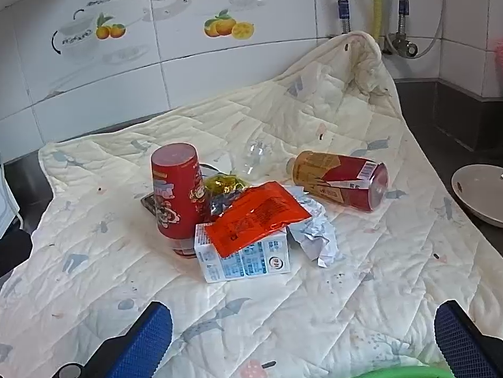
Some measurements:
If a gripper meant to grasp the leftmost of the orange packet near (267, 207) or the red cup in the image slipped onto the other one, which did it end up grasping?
the orange packet
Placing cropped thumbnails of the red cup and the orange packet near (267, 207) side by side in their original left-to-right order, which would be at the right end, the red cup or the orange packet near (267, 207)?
the orange packet
